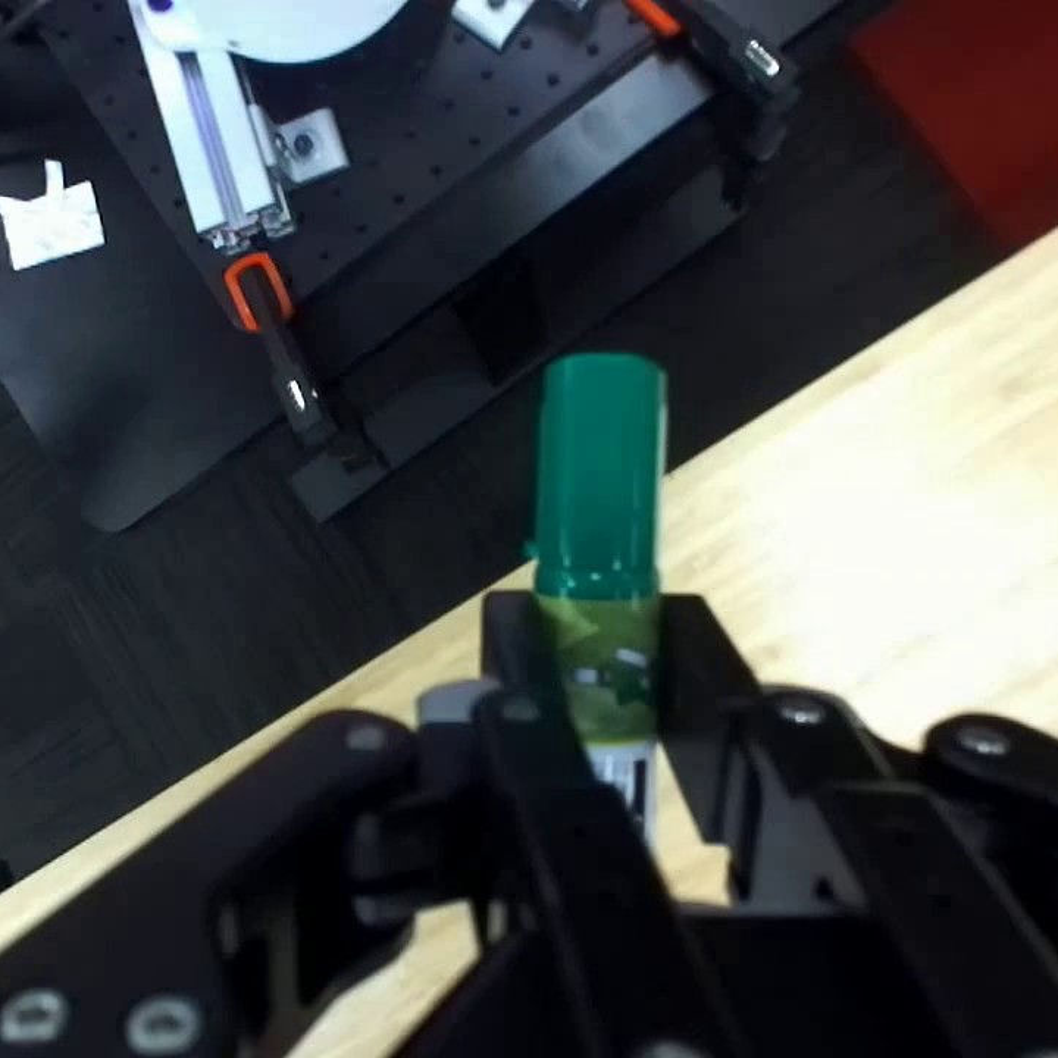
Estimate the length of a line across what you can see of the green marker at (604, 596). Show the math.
Actual span: about 1.8 cm
Edges: (535, 594), (660, 598)
Span in the image = sqrt((660 - 535)^2 + (598 - 594)^2) = 125 px
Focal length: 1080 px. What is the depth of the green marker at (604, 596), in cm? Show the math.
Distance = focal length * actual span / span in the image = 1080 * 1.8 / 125 = 15.6 cm
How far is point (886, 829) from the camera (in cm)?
9.7
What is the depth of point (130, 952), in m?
0.09
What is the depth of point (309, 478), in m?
1.29
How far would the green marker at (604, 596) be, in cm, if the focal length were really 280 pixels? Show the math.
Distance = focal length * actual span / span in the image = 280 * 1.8 / 125 = 4.0 cm
